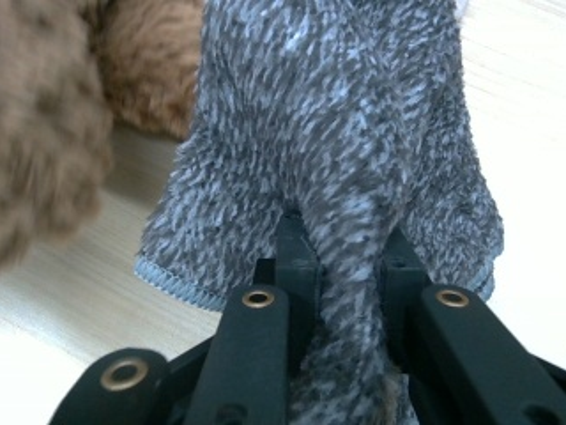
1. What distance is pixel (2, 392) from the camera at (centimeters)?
approx. 15.4 centimeters
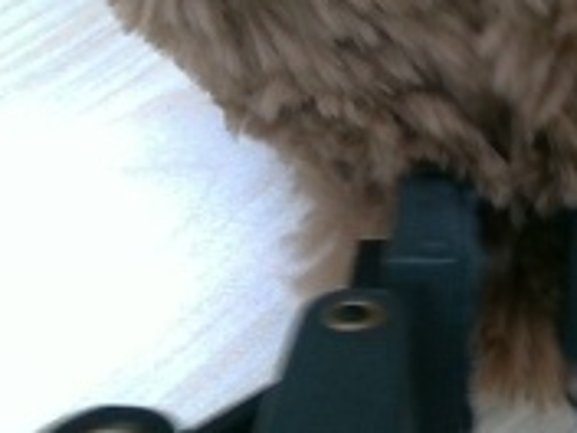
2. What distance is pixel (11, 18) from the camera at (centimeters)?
approx. 19.1 centimeters
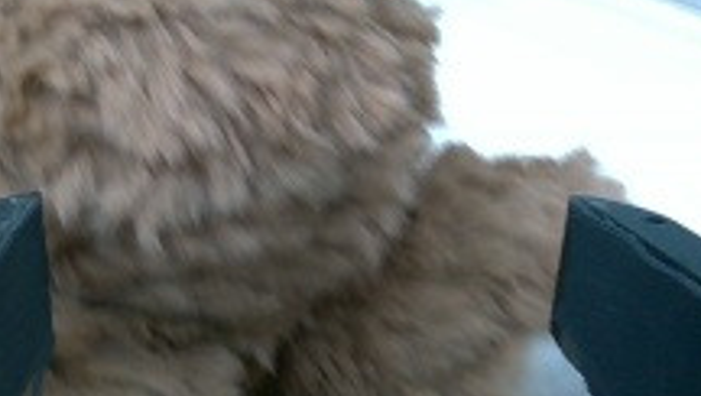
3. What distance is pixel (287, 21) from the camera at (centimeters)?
approx. 10.9 centimeters
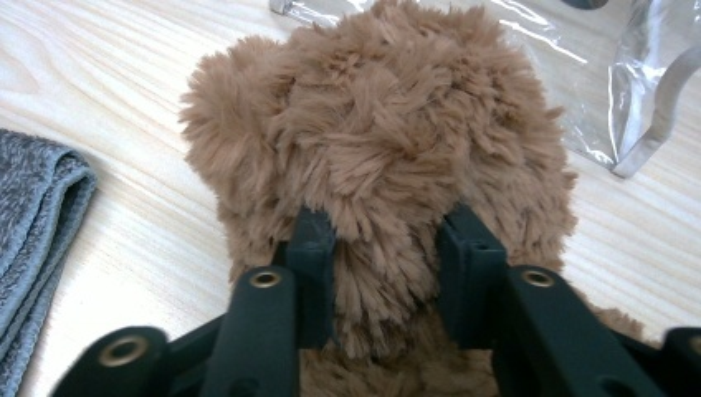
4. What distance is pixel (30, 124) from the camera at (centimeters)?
approx. 19.4 centimeters
